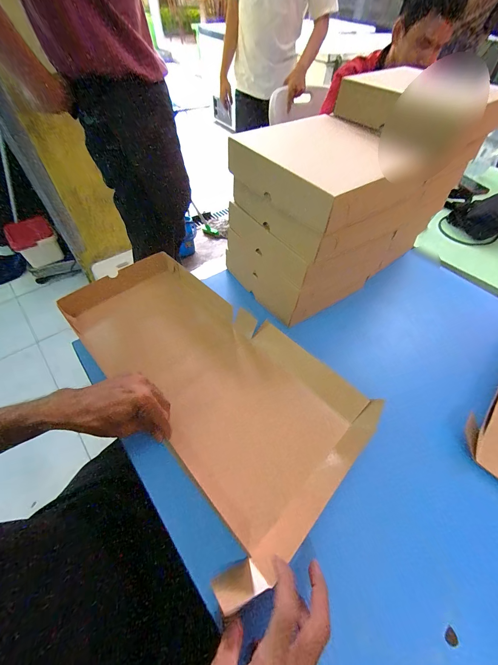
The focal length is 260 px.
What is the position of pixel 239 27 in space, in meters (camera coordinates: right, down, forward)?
(-0.046, -1.529, 1.317)

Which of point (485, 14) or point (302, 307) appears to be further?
point (485, 14)

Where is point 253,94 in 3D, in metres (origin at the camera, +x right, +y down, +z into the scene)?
(0.026, -1.361, 1.505)

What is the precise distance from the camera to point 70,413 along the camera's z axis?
0.297 metres

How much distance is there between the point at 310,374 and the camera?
44.0 cm

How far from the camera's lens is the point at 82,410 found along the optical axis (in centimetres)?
30.0

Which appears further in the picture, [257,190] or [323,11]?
[323,11]

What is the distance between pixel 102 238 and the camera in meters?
1.430

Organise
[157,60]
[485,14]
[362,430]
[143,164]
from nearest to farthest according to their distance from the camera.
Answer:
1. [362,430]
2. [157,60]
3. [143,164]
4. [485,14]

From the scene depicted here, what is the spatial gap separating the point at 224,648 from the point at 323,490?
0.592 ft

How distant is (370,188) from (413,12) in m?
1.027

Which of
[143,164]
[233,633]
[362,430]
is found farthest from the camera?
[143,164]

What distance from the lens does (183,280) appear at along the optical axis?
54.6 centimetres

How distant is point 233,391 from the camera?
43.6 cm

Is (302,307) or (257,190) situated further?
(302,307)

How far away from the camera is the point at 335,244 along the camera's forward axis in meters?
0.385

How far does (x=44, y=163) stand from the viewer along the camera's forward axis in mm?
1116

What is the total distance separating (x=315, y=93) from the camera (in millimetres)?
1404

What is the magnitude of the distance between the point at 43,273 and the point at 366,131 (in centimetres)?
187.3

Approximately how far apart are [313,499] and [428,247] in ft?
2.343

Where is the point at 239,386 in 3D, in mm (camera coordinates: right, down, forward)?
(-16, 91, 442)

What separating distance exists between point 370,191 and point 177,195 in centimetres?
76.4

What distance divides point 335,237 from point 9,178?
1.707 metres
